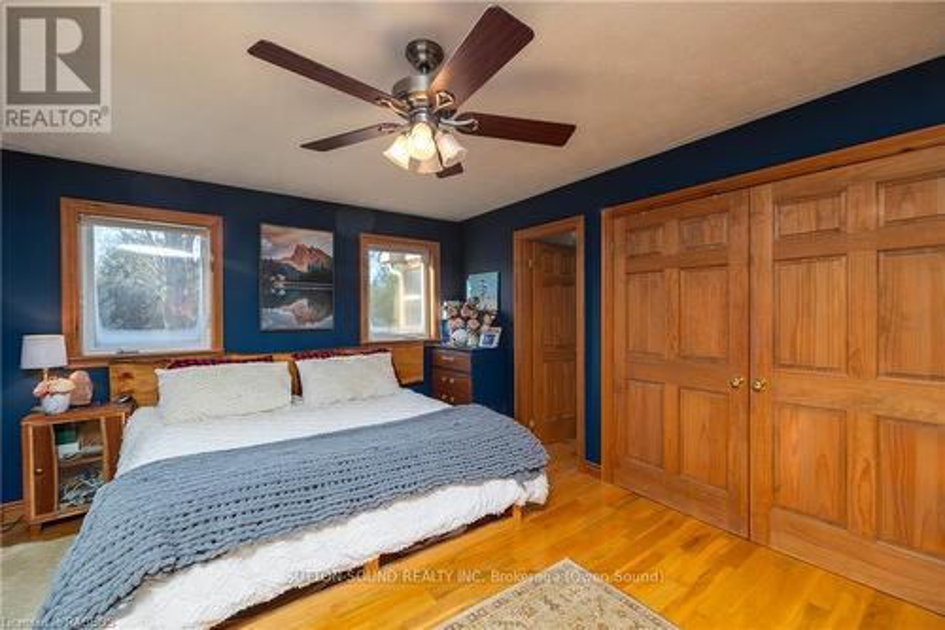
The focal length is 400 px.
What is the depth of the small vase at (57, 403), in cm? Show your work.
Opposite edges: (40, 403), (70, 403)
True size ≈ 17.9 cm
Size in the image = 70 - 40 = 30 px
Depth = focal length · true size / size in the image = 400 · 17.9 / 30 = 238.7 cm
